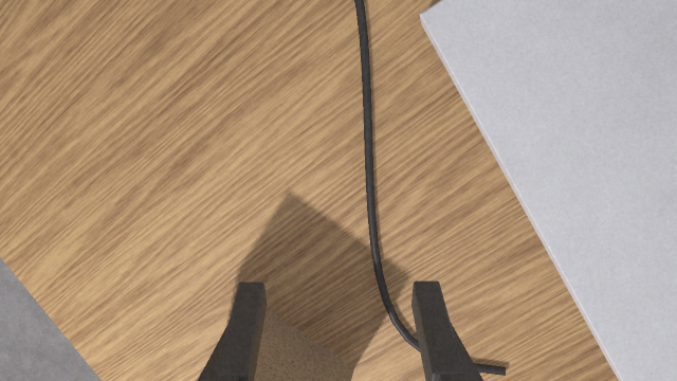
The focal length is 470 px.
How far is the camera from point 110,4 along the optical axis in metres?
0.307

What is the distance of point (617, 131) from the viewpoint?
0.223 meters

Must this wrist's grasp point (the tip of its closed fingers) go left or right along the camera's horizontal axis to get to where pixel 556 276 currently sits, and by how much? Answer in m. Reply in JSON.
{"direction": "right", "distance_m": 0.134}

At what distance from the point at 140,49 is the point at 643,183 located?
30.1 centimetres

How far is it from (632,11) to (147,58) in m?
0.274

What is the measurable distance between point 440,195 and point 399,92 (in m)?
0.068

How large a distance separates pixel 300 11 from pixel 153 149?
13.7 cm

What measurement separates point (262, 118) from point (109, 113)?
0.362 feet

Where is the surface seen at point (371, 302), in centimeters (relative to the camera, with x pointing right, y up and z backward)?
(2.2, -7.5, -31.8)

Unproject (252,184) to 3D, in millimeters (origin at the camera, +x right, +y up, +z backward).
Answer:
(-58, 4, -316)

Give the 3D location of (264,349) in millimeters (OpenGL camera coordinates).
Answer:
(-46, -99, -296)

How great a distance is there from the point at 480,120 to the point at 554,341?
161mm

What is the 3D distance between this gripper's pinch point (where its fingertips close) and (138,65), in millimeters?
243

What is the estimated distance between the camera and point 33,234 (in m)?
0.359

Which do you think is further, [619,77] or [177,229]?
[177,229]

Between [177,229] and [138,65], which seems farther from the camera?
[177,229]

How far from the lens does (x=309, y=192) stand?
30.9 centimetres

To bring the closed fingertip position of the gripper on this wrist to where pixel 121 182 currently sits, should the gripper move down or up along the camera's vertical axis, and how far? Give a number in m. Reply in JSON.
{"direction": "up", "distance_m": 0.037}

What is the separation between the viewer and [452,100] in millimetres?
280

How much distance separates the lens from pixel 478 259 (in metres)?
0.298

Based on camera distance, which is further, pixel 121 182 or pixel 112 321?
pixel 112 321

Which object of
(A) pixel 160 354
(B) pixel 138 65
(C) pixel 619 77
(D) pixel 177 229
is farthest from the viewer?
(A) pixel 160 354

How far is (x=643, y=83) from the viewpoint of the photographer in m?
0.216

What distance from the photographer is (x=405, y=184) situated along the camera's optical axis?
0.296 meters

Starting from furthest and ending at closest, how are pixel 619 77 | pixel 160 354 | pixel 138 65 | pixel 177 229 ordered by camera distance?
1. pixel 160 354
2. pixel 177 229
3. pixel 138 65
4. pixel 619 77

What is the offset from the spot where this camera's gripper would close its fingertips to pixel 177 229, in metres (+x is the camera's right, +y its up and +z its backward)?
(-0.114, 0.004, -0.190)

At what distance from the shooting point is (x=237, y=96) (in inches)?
11.98
